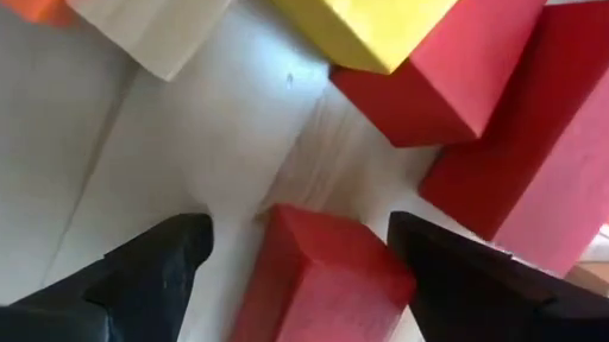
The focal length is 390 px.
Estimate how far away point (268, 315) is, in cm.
9.1
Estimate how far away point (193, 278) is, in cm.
10.1
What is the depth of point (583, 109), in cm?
8.1
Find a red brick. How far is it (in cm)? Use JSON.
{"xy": [319, 291], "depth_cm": 8.2}
